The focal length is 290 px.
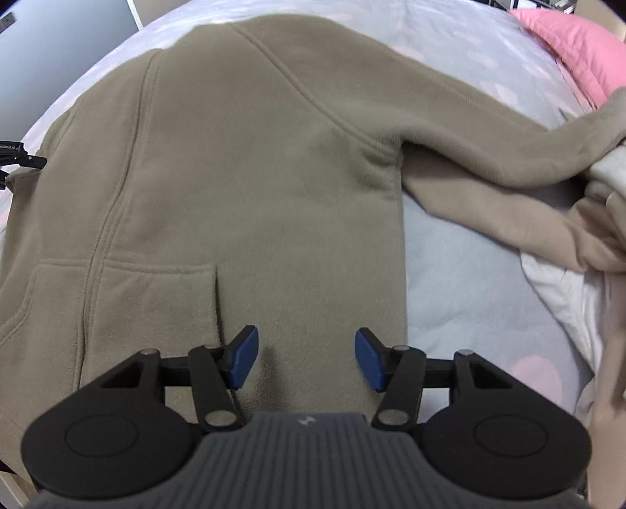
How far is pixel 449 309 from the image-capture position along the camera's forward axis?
20.0 centimetres

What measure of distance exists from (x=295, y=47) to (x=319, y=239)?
0.21 m

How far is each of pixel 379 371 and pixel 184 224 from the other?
7.90 inches

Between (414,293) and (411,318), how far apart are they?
2.0 cm

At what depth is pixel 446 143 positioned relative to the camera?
0.710ft

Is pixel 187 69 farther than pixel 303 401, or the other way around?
pixel 187 69

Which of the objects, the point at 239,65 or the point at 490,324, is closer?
the point at 490,324

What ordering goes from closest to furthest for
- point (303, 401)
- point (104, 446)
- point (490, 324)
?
point (104, 446) < point (303, 401) < point (490, 324)

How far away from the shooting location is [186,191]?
242 mm

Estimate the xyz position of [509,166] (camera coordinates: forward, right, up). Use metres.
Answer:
(0.220, 0.192, 0.091)

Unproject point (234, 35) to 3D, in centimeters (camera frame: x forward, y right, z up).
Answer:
(23.8, -8.1, 24.5)

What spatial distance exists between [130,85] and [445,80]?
15.61 inches

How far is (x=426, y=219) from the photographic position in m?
0.24

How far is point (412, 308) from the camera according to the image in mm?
205

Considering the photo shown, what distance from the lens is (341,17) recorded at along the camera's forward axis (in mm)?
518

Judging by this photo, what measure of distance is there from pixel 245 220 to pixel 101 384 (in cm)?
17.4

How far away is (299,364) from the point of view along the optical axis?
171 mm

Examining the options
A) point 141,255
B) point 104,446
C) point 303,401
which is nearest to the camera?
point 104,446

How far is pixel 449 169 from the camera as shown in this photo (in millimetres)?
235

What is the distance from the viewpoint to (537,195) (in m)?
0.22

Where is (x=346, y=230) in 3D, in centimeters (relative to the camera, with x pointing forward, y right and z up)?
(20.9, 2.7, 2.3)

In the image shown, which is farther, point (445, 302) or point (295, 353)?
point (445, 302)

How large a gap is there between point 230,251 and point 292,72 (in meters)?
0.19
